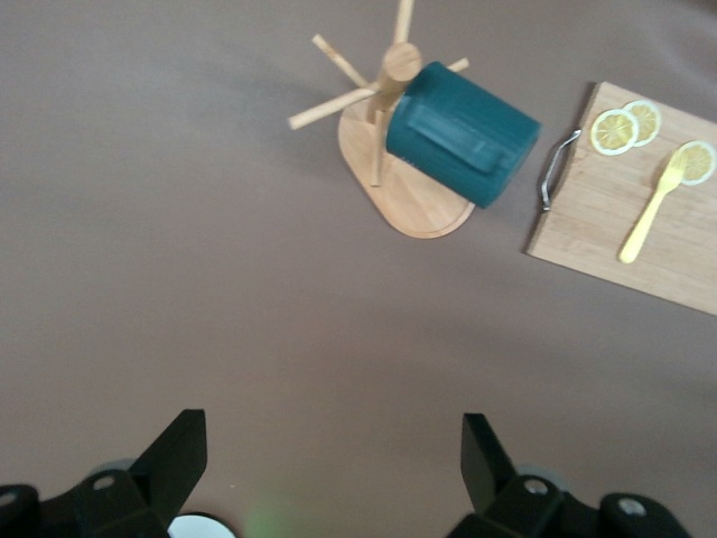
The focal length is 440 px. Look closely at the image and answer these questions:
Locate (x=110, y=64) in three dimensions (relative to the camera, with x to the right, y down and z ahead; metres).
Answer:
(-0.314, -0.261, 0.537)

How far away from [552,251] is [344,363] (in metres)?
0.336

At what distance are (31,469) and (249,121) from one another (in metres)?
0.622

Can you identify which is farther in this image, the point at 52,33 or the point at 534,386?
the point at 534,386

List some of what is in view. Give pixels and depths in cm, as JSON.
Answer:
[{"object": "cup", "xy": [462, 133], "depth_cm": 30.1}]

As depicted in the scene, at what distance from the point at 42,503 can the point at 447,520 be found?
73.6 cm

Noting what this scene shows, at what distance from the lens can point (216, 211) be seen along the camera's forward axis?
1.916 ft

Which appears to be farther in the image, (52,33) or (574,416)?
(574,416)

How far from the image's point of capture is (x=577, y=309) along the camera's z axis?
0.638 metres

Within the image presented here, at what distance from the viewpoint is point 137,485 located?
0.371ft

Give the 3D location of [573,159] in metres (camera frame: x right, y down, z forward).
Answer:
(0.279, -0.151, 0.571)

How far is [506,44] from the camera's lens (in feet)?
1.807

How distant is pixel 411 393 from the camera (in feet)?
2.157

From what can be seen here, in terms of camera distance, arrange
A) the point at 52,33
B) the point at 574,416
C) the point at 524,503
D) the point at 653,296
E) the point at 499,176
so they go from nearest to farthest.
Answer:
the point at 524,503
the point at 499,176
the point at 52,33
the point at 653,296
the point at 574,416

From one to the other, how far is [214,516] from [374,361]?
370 millimetres

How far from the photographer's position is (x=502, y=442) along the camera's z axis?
0.683 metres

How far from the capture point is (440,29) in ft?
1.785

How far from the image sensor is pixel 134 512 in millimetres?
94
